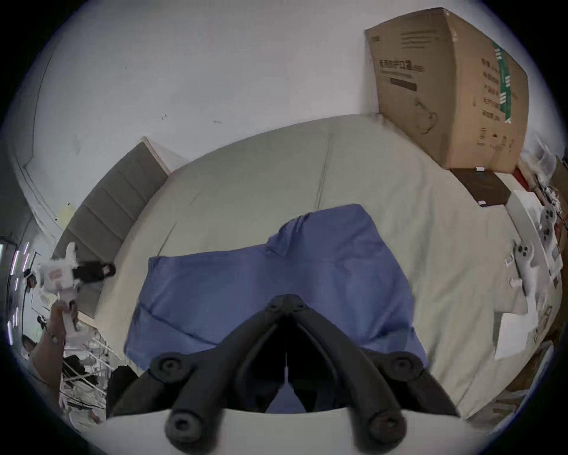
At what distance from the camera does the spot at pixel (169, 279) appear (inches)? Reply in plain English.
Along the camera's viewing axis, the spot at pixel (169, 279) is 14.7in out.
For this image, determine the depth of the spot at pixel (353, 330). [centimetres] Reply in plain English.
From the lens, the spot at pixel (353, 330) is about 19.9cm away.
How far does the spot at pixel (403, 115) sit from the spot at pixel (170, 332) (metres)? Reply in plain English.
From the spot at pixel (170, 332) to the spot at pixel (403, 115) it is 1.038m.
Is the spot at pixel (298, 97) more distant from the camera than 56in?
nope
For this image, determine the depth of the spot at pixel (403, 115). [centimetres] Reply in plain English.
The spot at pixel (403, 115) appears at a camera distance of 47.6cm.
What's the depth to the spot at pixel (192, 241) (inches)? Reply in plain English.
The depth of the spot at pixel (192, 241) is 17.3in.
